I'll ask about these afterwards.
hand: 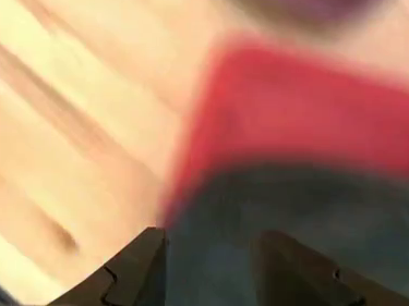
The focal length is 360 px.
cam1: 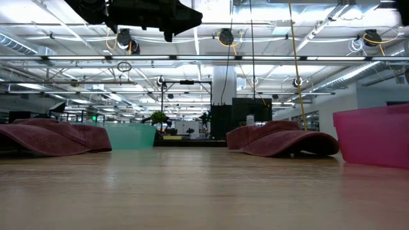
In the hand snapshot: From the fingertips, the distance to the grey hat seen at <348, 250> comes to 7.6 inches.
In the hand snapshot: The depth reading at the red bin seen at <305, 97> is 10.2 inches.
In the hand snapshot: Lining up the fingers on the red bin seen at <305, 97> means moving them 3.3 inches to the right and 0.7 inches up.
